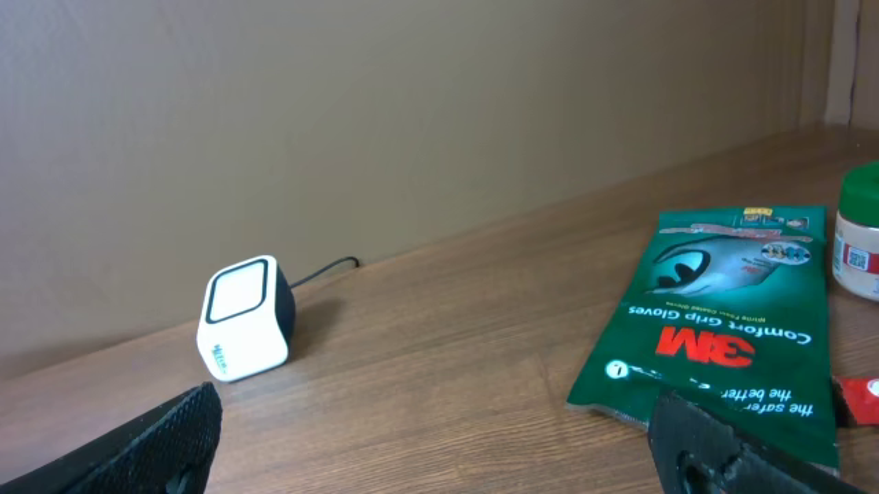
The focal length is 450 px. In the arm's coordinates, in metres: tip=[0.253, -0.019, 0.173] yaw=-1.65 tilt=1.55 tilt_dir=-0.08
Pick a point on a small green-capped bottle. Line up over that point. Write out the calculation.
Small green-capped bottle: pixel (859, 233)
Going straight down, the gripper lands: below the picture
Error right in the picture ≈ 0.259 m
Error up in the picture ≈ 0.206 m
Picture right, in the arm's axes = (cos(yaw), sin(yaw)) = (cos(-1.65), sin(-1.65)) = (-0.079, -0.997)
Picture up, in the arm's axes = (-sin(yaw), cos(yaw)) = (0.997, -0.079)
Move = error right * picture right + error up * picture up = 0.259 * (-0.079, -0.997) + 0.206 * (0.997, -0.079) = (0.185, -0.274) m
New position = tip + move = (0.253, -0.019) + (0.185, -0.274) = (0.438, -0.293) m
Length of the move = sqrt(0.185^2 + (-0.274)^2) = 0.331 m
Lined up already (within 0.02 m)? 0.331 >= 0.02, so no
